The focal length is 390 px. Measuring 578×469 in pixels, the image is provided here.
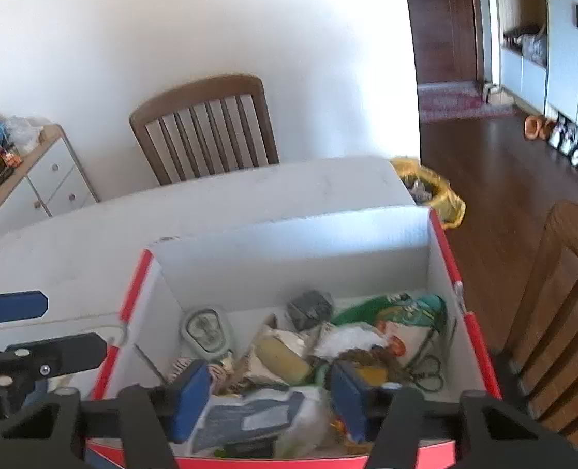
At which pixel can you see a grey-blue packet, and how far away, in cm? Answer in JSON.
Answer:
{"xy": [250, 418], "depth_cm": 25.3}

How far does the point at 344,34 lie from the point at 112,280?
104.5cm

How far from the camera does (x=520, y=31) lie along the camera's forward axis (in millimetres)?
2167

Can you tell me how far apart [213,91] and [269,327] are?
100.7 cm

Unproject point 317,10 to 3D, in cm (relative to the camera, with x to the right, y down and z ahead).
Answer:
(9.6, -71.9, 108.1)

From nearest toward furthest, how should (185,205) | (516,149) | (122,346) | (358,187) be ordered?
(122,346) < (358,187) < (185,205) < (516,149)

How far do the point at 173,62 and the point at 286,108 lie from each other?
420 mm

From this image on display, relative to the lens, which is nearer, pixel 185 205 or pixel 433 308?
pixel 433 308

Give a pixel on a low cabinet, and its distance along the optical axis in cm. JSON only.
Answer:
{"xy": [23, 180], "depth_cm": 100.3}

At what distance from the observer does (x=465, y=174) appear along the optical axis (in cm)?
186.4

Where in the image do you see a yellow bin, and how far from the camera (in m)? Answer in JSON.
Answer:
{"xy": [431, 196], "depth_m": 1.321}

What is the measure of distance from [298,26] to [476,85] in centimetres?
221.6

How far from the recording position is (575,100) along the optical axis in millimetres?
1691

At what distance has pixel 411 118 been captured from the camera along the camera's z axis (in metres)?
1.332

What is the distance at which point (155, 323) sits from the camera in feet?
1.145

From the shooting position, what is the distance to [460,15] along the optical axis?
239.3 centimetres

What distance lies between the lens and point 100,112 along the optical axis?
4.058 ft

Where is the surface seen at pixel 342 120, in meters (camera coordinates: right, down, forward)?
(0.191, -0.410, 1.333)

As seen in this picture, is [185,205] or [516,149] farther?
[516,149]

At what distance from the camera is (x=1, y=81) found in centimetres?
108.3
